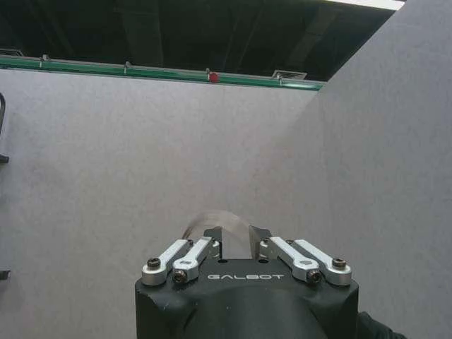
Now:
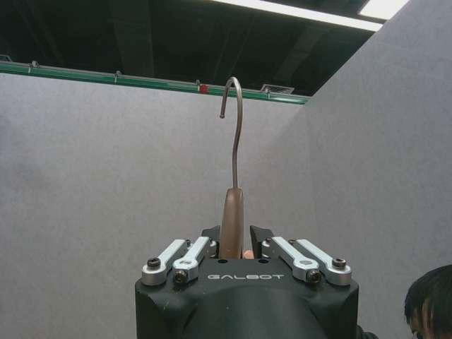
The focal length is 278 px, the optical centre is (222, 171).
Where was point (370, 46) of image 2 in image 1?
[388, 29]
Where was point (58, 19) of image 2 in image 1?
[67, 11]
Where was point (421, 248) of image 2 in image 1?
[442, 242]
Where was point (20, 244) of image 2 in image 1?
[38, 238]
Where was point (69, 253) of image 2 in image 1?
[85, 247]
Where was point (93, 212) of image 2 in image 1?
[106, 206]
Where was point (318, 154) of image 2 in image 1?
[333, 143]
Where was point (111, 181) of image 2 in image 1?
[123, 175]
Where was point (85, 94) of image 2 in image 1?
[94, 88]
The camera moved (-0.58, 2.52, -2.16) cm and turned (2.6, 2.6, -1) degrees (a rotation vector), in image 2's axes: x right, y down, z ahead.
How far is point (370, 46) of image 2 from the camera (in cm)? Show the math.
Match in image 1: (388, 29)
Lens distortion: small
With the camera's turn undone = (388, 29) rotated by (-2.6, -2.6, 1) degrees = (370, 51)
Parallax in y = 51 − 46 = 5 px, too small to triangulate
Depth ≈ 128.5 cm
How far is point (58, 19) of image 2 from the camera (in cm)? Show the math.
Match in image 1: (67, 11)
Lens distortion: small
With the camera's turn undone = (67, 11) rotated by (-2.6, -2.6, 1) degrees = (57, 21)
Parallax in y = 21 − 19 = 2 px, too small to triangulate
Depth ≈ 360.5 cm
